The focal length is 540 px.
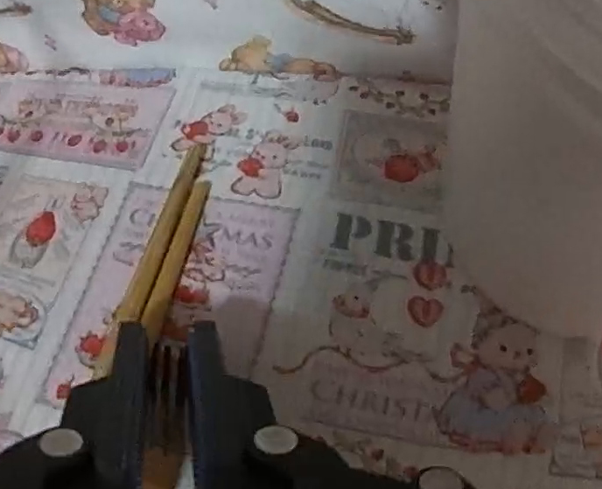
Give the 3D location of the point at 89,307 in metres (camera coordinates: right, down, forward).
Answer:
(-0.058, 0.018, 0.139)

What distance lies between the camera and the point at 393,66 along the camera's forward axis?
16.7 cm

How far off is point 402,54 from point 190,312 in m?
0.102

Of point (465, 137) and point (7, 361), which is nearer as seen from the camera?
point (465, 137)

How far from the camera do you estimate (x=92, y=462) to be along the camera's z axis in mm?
76

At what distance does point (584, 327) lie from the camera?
0.126 metres

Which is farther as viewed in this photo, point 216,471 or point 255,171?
point 255,171

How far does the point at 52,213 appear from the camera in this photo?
0.156m

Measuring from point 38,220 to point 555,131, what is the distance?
5.76 inches

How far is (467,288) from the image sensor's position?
0.137 meters

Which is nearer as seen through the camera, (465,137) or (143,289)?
(465,137)

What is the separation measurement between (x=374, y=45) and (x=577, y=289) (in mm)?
96

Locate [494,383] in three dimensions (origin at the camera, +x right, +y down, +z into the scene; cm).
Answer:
(5.0, 3.4, 12.5)

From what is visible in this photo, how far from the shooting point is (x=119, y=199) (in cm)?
15.7

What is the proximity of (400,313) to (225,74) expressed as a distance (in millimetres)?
101

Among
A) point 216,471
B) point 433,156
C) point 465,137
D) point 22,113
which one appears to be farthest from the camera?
point 22,113

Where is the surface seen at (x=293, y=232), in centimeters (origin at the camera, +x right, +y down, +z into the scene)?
(-0.2, -0.3, 14.8)

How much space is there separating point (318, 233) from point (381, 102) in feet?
0.168

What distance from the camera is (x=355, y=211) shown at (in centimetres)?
15.0

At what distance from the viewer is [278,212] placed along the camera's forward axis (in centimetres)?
15.1

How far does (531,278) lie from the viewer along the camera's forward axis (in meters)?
0.117

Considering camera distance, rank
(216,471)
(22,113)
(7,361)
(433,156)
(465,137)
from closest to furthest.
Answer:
(216,471), (465,137), (7,361), (433,156), (22,113)

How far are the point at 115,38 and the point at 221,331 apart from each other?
0.110 metres
